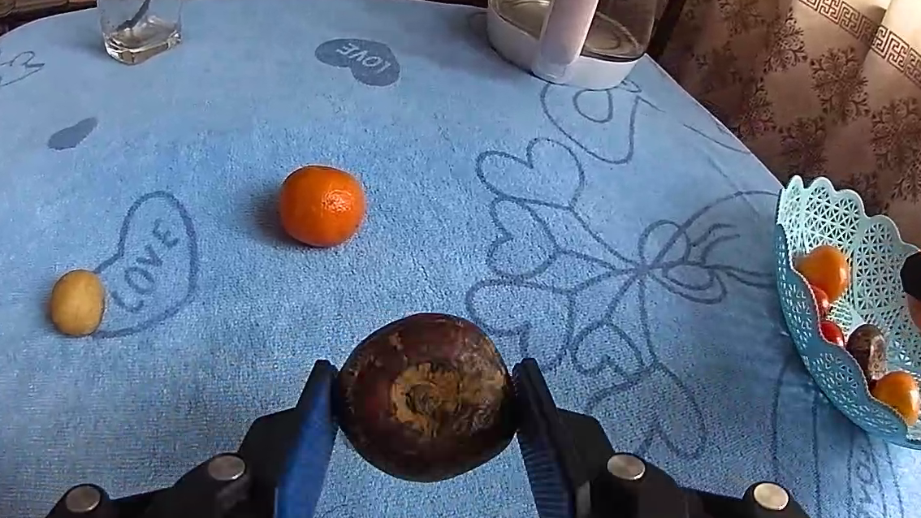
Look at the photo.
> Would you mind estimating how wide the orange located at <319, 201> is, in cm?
around 3.8 cm
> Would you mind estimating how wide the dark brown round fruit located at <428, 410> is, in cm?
around 3.9 cm
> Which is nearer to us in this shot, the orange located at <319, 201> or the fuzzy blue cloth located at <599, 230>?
the orange
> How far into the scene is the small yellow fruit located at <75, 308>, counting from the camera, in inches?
around 6.2 in
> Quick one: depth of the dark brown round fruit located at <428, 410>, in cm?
around 10.3 cm
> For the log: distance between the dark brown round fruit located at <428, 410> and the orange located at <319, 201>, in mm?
around 127 mm
